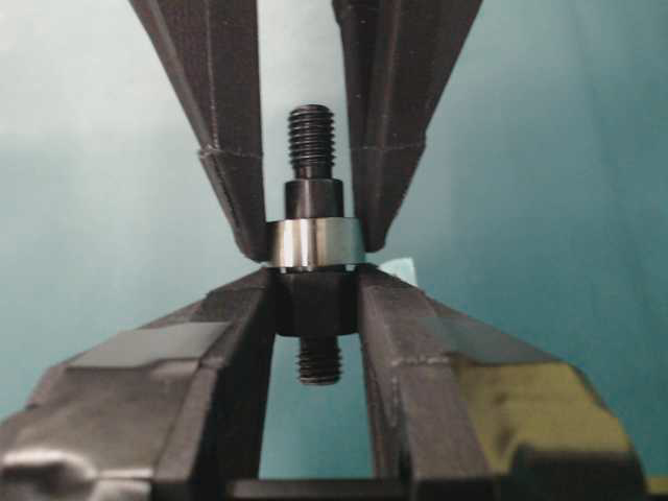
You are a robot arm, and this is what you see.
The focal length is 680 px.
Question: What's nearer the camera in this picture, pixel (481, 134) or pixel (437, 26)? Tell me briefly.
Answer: Closer: pixel (437, 26)

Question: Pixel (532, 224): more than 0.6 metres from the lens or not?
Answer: nope

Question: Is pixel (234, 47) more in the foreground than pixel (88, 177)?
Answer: yep

